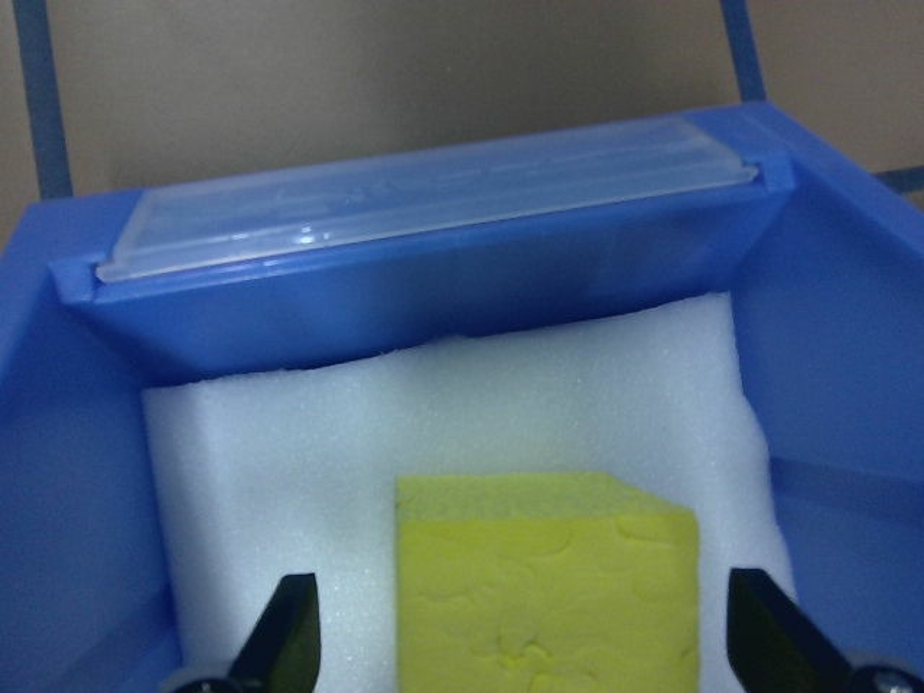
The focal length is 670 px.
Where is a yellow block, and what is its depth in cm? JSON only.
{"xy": [546, 583], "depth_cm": 12.9}
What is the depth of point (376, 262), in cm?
15.8
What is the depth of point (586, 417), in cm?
19.1
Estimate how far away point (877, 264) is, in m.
0.14
